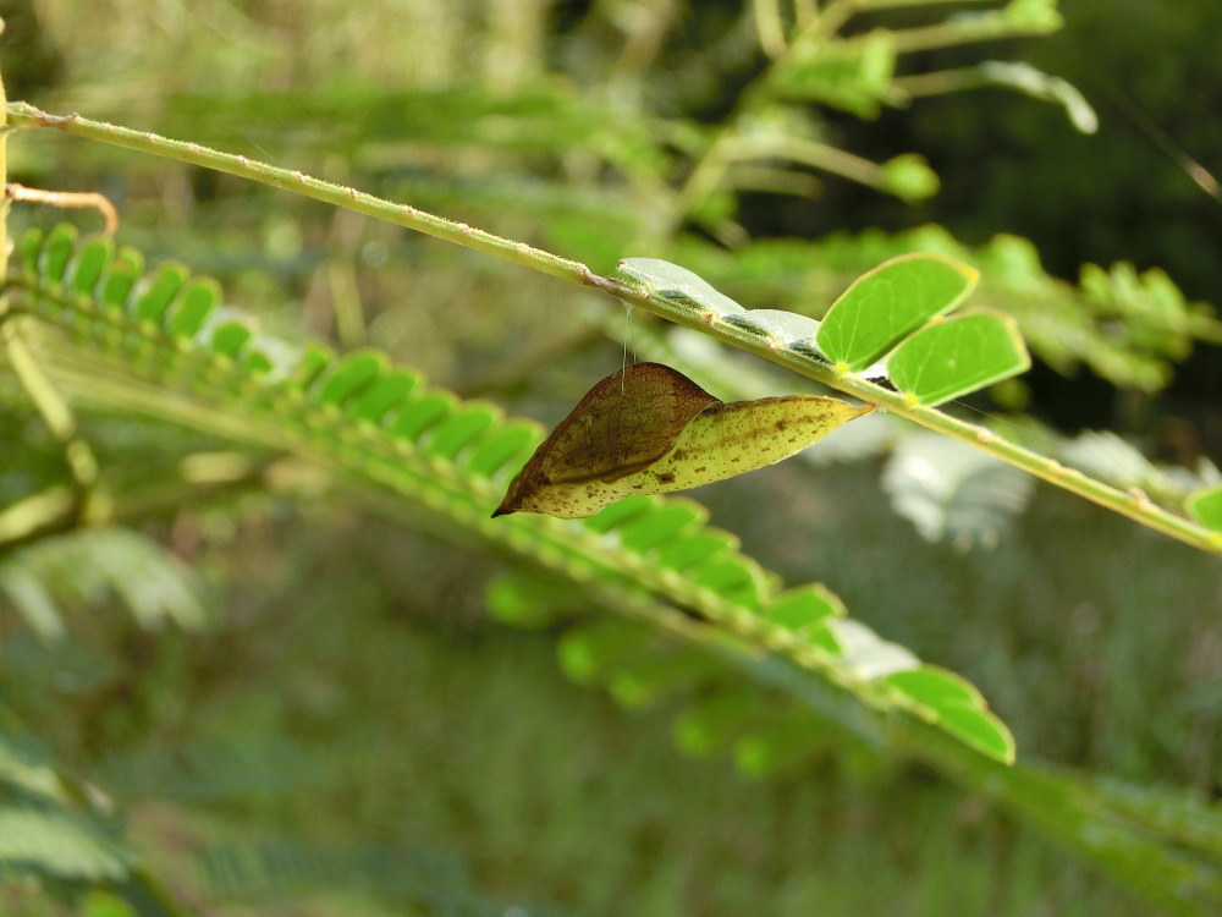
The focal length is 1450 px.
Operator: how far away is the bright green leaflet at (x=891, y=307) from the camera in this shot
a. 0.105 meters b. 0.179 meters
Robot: a
